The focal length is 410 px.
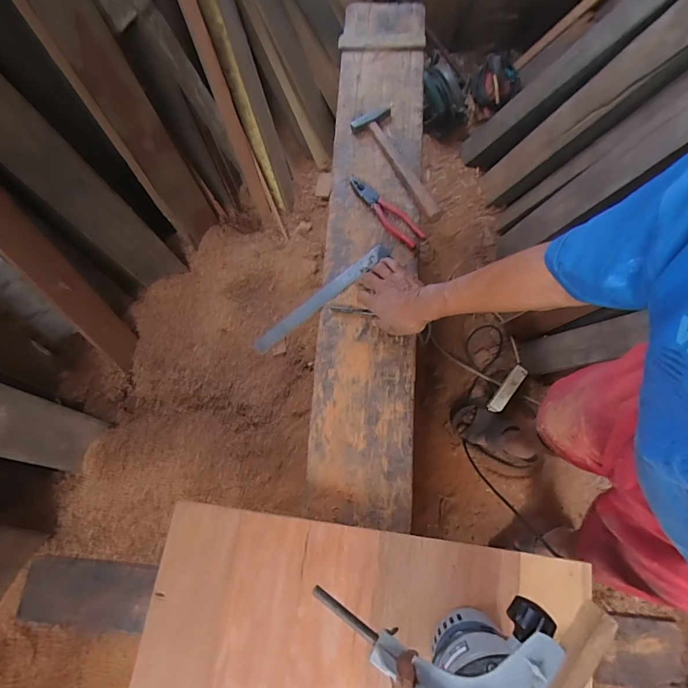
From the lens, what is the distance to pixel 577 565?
575 mm

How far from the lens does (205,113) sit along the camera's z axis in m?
1.055

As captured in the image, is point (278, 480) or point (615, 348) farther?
point (615, 348)

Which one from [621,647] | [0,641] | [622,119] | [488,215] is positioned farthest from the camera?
[488,215]

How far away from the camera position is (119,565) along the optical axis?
2.113 feet

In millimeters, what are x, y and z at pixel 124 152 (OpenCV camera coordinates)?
(-456, -402, 888)

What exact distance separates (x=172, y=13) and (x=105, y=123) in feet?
0.973

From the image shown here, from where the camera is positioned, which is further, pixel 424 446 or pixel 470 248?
pixel 470 248

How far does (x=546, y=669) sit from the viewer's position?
0.361 metres

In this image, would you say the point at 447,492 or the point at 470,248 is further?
the point at 470,248

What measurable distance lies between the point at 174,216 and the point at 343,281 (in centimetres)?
52.6

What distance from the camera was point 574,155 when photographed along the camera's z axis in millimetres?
1146

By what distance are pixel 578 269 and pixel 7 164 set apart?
3.049 ft

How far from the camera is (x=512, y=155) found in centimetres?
138.0

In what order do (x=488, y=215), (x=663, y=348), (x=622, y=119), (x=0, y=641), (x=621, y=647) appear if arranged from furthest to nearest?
(x=488, y=215)
(x=622, y=119)
(x=0, y=641)
(x=621, y=647)
(x=663, y=348)

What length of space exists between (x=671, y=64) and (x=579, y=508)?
3.814 ft

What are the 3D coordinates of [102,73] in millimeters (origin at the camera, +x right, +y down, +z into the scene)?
(-438, -495, 777)

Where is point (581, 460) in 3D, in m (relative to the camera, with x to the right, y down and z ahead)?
(0.456, 0.224, 0.751)

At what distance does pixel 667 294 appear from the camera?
0.280 meters

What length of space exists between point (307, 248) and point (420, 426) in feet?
2.124

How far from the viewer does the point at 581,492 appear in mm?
1180

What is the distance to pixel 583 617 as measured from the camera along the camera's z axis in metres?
0.355

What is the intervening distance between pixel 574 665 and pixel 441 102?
152.5 cm
